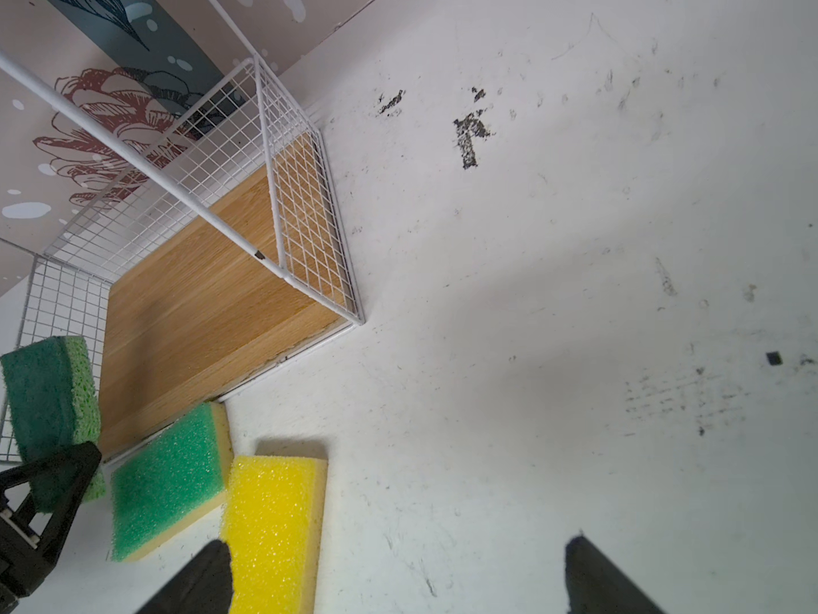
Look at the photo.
Query: Longest side of the lighter green sponge at (168, 474) — how long? (Unit: inches) Answer in JSON.
Result: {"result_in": 4.7}
Query: Which of these two is further from the camera: the lighter green sponge at (168, 474), the yellow sponge at (275, 534)? Answer in JSON.
Result: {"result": "lighter green sponge"}
